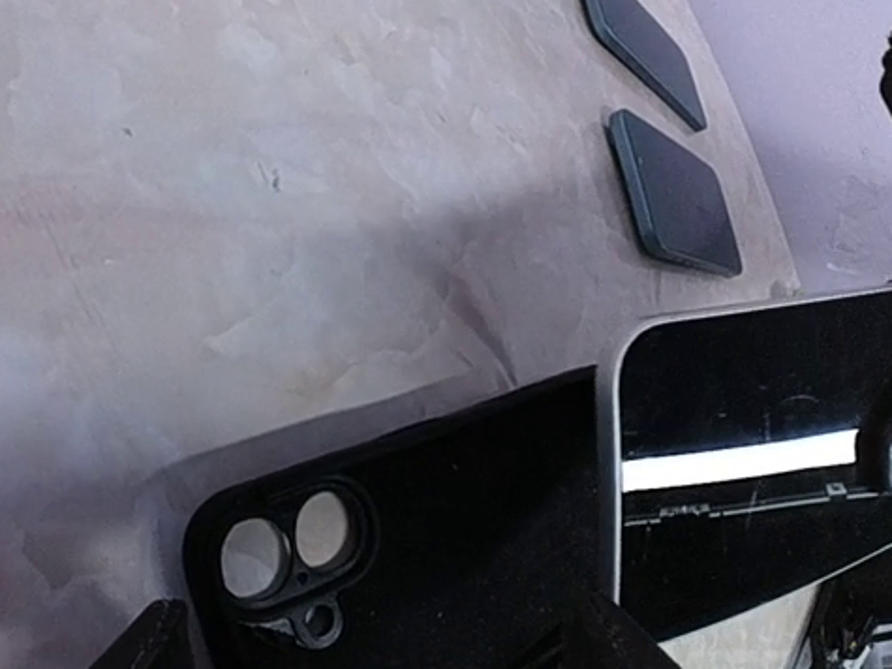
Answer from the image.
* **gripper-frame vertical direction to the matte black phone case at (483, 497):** down
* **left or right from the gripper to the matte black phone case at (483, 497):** right
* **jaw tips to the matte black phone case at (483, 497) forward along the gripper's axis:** 6.2 cm
